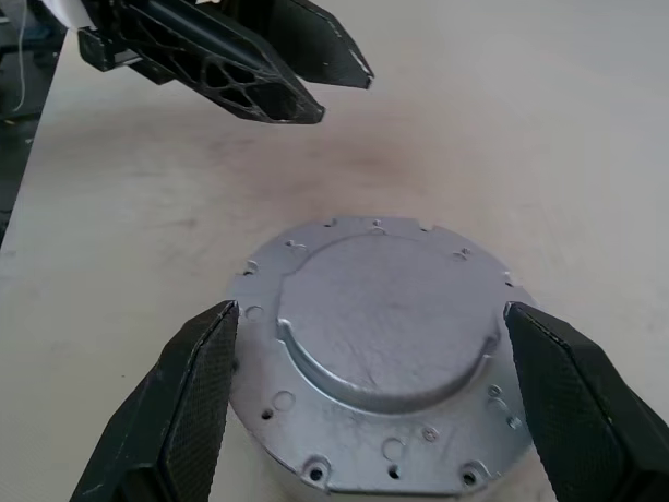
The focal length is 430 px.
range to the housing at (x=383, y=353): 3.8 inches
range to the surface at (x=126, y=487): 2.2 inches
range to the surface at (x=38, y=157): 9.3 inches
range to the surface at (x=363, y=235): 5.0 inches
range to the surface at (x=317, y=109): 4.9 inches
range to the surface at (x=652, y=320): 6.0 inches
